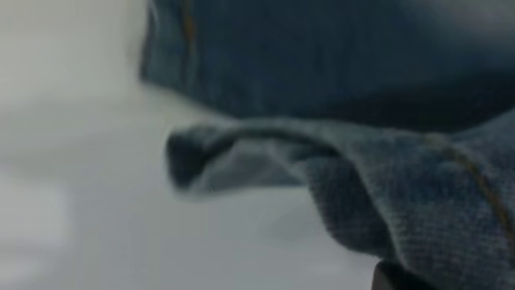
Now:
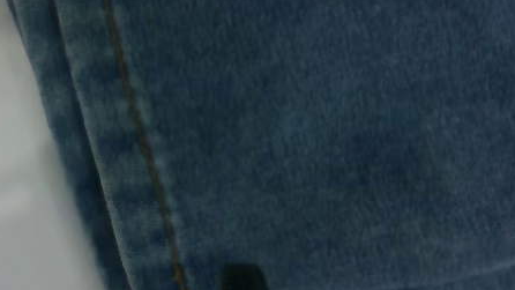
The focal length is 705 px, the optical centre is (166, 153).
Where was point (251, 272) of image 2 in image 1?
on the gripper
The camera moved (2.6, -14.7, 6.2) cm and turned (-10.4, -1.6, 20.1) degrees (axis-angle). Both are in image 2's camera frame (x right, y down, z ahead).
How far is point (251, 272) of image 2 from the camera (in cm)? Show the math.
Match in image 1: it moves with the camera, so can't triangulate
Depth ≈ 11.9 cm
